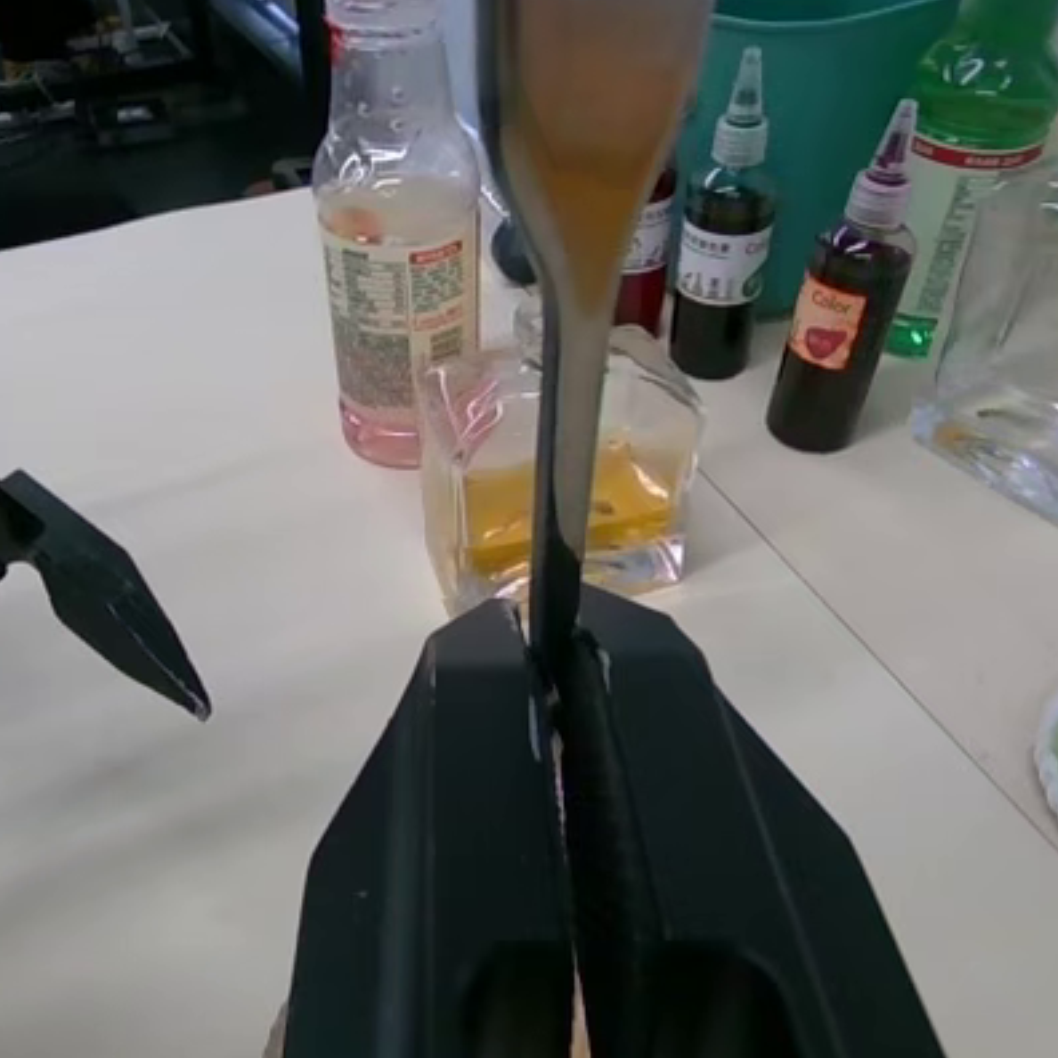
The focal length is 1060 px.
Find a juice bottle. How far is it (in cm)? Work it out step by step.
Location: (396, 247)
Opposite edges: (316, 208), (479, 208)
Span in the image = 479 − 316 = 163 px
Real span ≈ 6.1 cm
Distance from the camera = focal length × real span / span in the image = 1060 × 6.1 / 163 = 39.7 cm
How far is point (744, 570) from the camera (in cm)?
41.1
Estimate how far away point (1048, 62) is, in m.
0.426
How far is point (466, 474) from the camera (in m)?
0.365
